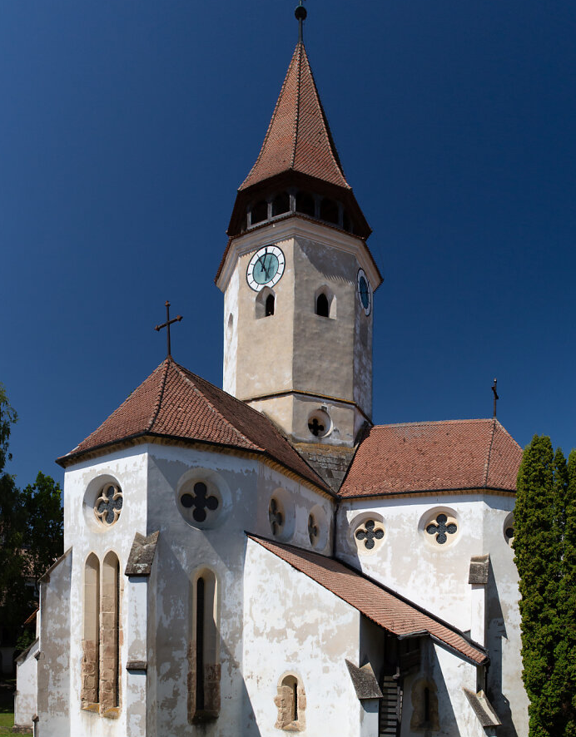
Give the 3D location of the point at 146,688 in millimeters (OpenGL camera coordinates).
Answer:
(-3113, -7018, -14384)

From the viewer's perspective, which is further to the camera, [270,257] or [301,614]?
[270,257]

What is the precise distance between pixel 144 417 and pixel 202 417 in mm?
1636

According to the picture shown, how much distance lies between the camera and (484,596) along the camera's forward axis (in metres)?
20.5

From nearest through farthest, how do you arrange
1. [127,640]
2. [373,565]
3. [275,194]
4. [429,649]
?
1. [127,640]
2. [429,649]
3. [373,565]
4. [275,194]

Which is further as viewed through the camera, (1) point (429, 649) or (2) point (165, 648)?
(1) point (429, 649)

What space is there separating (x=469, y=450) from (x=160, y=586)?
12.9 metres

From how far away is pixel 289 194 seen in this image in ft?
87.5

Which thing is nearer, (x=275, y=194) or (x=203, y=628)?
(x=203, y=628)

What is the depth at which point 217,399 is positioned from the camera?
20.8 m

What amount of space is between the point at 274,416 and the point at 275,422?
27 cm

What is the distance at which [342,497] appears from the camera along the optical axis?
2371cm

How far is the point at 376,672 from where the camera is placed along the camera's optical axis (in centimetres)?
1708

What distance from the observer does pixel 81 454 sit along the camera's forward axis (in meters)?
18.3

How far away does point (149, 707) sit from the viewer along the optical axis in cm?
1469

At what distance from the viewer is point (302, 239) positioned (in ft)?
85.7

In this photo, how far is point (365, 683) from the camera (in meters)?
15.0

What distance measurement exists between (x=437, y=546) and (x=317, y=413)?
21.2ft

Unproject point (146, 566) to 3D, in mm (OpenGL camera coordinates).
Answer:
(-3243, -4534, -15059)

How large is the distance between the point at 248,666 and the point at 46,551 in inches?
820

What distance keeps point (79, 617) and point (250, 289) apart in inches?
556

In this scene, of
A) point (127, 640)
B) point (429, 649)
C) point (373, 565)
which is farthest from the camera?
point (373, 565)

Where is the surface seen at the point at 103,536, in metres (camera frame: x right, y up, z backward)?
(-4.82, -4.39, -17.23)
